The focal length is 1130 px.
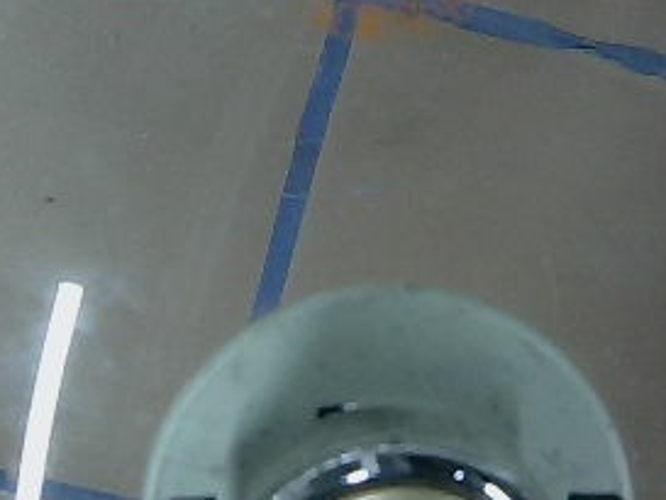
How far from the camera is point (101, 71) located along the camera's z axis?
41.7cm

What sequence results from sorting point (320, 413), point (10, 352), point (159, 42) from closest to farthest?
1. point (320, 413)
2. point (159, 42)
3. point (10, 352)

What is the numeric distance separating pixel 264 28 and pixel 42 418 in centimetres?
17.8

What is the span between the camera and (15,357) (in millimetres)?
445

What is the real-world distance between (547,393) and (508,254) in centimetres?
29.2

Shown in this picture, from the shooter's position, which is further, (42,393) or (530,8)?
(42,393)

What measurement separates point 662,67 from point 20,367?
0.275 metres

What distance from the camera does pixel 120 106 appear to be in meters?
0.422

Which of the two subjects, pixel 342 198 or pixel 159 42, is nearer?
pixel 159 42

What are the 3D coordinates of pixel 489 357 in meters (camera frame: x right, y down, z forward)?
(0.022, 0.015, 0.165)

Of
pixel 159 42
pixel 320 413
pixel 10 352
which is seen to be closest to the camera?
pixel 320 413

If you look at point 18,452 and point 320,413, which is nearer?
point 320,413

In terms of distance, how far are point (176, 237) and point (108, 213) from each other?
2.8cm

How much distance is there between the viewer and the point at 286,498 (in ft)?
0.471

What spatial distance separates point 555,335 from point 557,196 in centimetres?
6.0

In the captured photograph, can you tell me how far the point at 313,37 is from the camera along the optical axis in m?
0.422

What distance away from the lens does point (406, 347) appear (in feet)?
0.538

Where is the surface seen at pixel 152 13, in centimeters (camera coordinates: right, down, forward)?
(-6.7, -8.8, 41.2)

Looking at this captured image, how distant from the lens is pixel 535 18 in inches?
16.54

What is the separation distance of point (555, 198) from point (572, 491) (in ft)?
0.978

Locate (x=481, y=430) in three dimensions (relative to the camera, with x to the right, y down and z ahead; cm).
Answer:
(2.0, 2.5, 15.9)

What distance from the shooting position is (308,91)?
0.429m

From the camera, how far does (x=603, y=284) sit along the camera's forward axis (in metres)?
0.461
